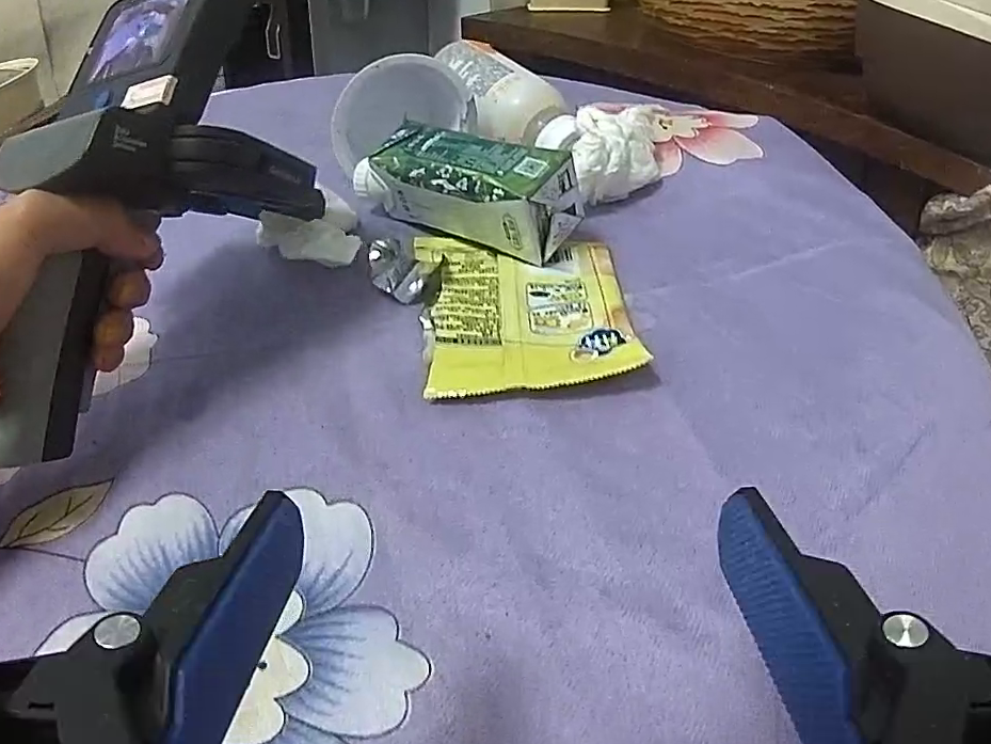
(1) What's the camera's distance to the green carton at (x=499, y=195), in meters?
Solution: 0.312
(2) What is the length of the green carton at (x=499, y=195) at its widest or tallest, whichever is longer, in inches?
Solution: 4.6
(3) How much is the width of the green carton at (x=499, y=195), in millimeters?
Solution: 54
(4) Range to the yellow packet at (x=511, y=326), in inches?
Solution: 11.7
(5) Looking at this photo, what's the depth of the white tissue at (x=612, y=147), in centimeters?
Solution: 37.4
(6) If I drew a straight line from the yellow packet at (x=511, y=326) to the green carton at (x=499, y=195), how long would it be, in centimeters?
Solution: 6.5
